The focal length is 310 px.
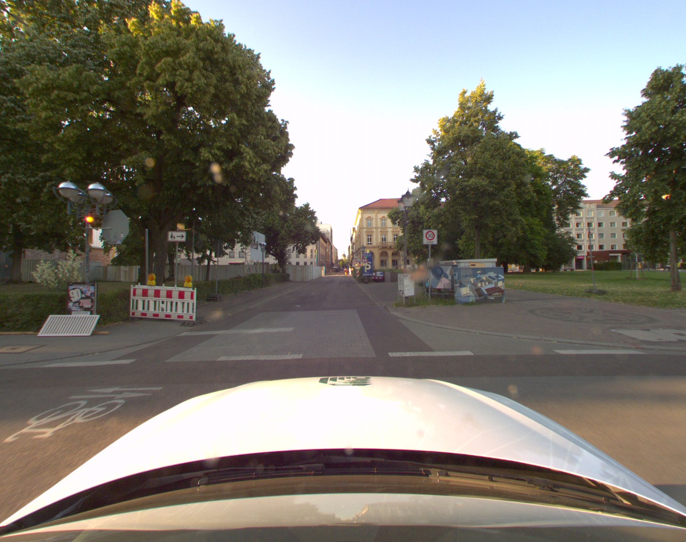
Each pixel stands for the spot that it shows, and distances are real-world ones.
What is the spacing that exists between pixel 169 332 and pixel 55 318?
104 inches

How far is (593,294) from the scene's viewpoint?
1382cm

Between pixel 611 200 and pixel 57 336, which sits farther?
pixel 611 200

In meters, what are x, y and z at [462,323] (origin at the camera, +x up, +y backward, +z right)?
(-1.41, -8.74, 3.26)

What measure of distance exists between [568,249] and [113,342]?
46.8 m

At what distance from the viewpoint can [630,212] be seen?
12.4 meters

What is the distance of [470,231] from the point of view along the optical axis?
94.0 ft

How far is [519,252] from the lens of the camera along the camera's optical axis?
99.5 ft

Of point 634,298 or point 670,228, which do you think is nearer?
point 634,298

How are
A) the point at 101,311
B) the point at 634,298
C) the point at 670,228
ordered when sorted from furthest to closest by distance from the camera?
the point at 670,228, the point at 634,298, the point at 101,311

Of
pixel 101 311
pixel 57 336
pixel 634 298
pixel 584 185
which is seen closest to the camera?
pixel 57 336

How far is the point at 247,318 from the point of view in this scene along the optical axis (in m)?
10.8

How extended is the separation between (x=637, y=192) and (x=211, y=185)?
16.2 metres

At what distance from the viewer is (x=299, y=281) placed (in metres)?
39.5

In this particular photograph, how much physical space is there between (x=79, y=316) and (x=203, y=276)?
32963mm

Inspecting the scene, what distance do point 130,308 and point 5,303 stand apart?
2.73 meters

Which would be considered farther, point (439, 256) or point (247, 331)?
point (439, 256)

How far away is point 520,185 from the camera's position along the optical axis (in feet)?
76.6

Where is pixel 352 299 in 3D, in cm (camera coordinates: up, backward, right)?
(-149, -1707, 51)

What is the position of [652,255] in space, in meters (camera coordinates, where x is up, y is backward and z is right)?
(0.72, -14.58, 14.22)

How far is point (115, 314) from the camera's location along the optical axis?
374 inches

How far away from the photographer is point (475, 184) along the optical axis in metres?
20.8

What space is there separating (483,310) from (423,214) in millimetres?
35328
